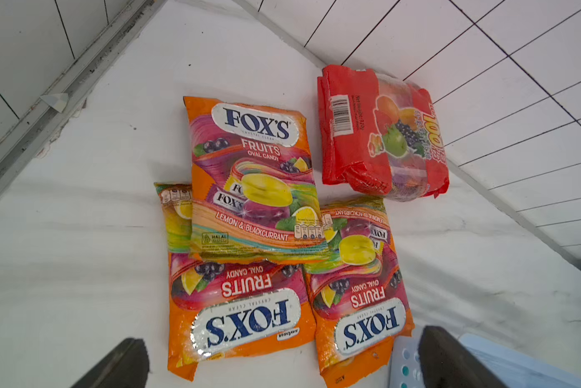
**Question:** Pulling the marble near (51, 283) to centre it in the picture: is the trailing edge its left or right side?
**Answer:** left

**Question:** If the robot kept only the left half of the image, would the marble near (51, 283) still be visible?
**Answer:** yes

